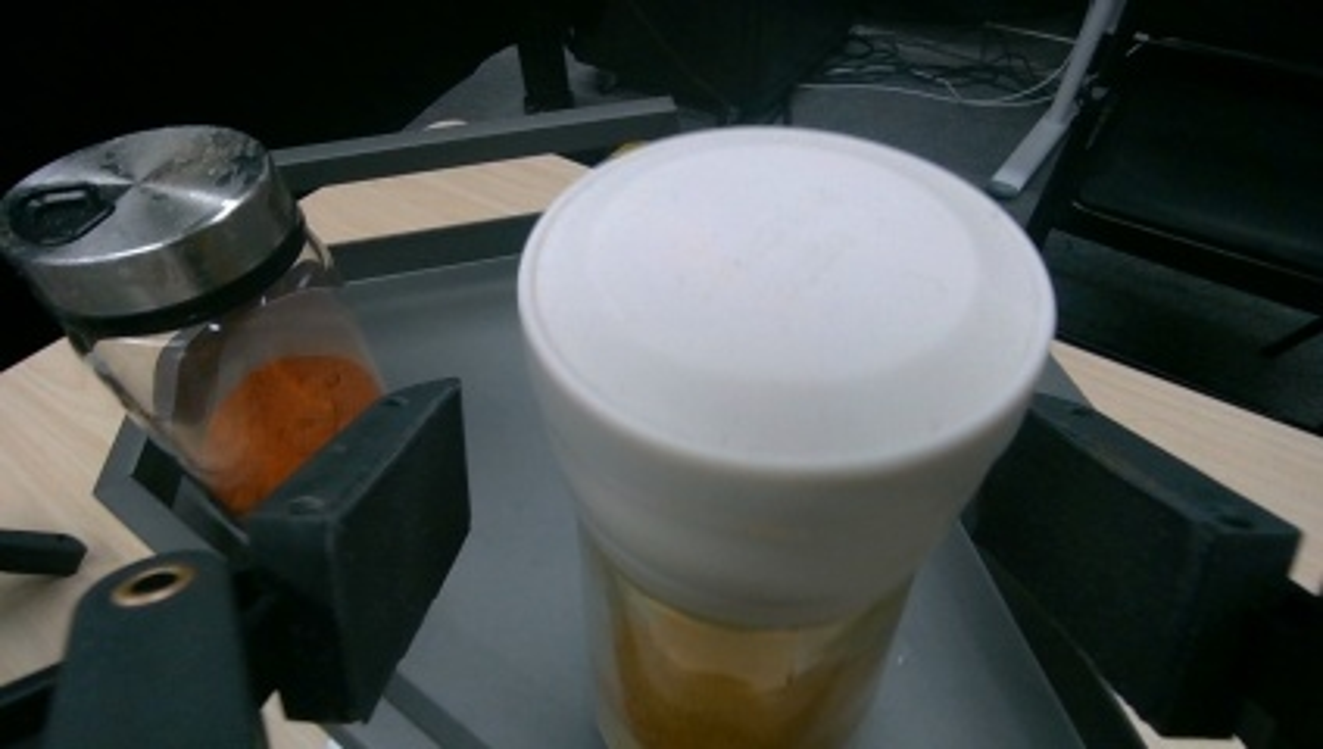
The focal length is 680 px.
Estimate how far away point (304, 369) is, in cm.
16.4
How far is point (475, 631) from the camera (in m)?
0.183
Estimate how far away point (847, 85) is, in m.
1.987
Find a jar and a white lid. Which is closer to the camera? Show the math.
Jar: at (163, 248), depth ≈ 12.9 cm
White lid: at (787, 313), depth ≈ 7.2 cm
Depths: 7.2 < 12.9
Answer: white lid
